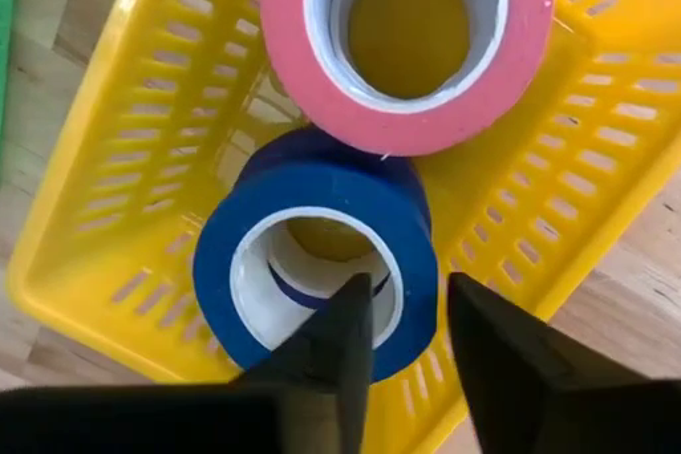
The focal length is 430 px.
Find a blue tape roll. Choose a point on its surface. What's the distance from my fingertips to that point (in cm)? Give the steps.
Where the fingertips would meet: at (416, 289), depth ≈ 10.9 cm
Blue tape roll: at (308, 177), depth ≈ 9.7 cm
Ahead = object depth − fingertip depth = 9.7 − 10.9 = -1.2 cm
Right of the fingertips ≈ -2.5 cm
Down from the fingertips ≈ -2.7 cm
Total distance = √(ahead² + right² + down²) = √((-1.2)² + (-2.5)² + (-2.7)²) = 3.9 cm
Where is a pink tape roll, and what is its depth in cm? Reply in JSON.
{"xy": [385, 124], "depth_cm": 9.2}
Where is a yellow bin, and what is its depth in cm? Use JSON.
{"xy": [665, 41], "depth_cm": 10.3}
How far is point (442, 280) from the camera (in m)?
0.143
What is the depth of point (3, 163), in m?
0.153
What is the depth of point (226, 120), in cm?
14.1
